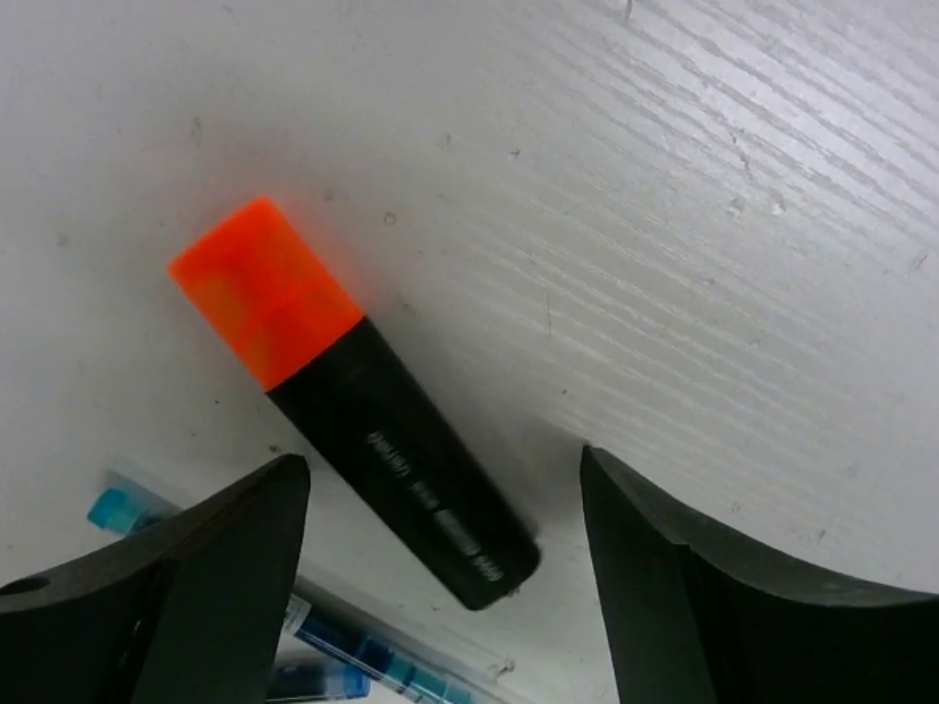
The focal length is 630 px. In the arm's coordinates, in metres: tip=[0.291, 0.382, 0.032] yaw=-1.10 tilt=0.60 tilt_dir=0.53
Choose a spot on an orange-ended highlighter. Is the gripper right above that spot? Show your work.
Orange-ended highlighter: at (352, 404)
Going straight down, the gripper lands at: (443, 465)
Offset right in the picture: about -0.018 m
Offset up in the picture: about 0.019 m
Picture right, in the arm's axes = (cos(yaw), sin(yaw)) = (cos(-1.10), sin(-1.10)) = (0.454, -0.891)
Picture up, in the arm's axes = (-sin(yaw), cos(yaw)) = (0.891, 0.454)
Move = offset right * picture right + offset up * picture up = -0.018 * (0.454, -0.891) + 0.019 * (0.891, 0.454) = (0.009, 0.025) m
Target = tip + move = (0.291, 0.382) + (0.009, 0.025) = (0.300, 0.407) m
Length of the move = sqrt(0.009^2 + 0.025^2) = 0.027 m
Lined up (within 0.02 m)? 0.027 >= 0.02, so no
